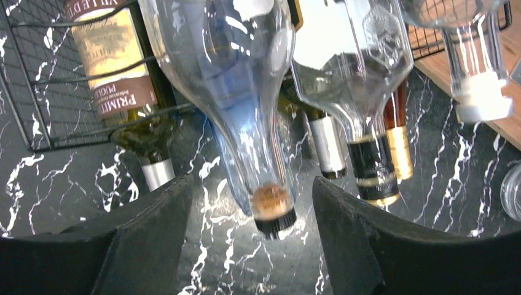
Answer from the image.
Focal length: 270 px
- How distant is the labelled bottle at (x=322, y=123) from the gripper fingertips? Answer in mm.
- 162 mm
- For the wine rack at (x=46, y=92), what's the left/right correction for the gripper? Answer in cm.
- 23.2 cm left
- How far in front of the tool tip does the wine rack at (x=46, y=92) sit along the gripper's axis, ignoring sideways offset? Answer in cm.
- 15.5 cm
